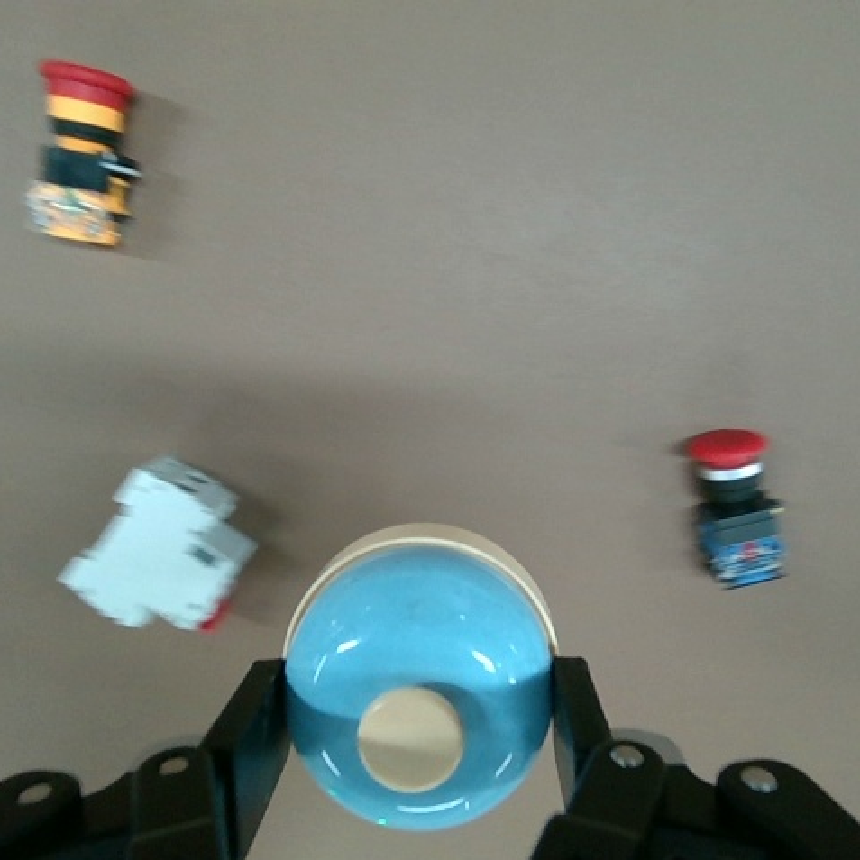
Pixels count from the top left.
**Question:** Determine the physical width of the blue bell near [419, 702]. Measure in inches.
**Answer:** approximately 2.1 inches

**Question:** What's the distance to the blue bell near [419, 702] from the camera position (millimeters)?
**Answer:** approximately 132 millimeters

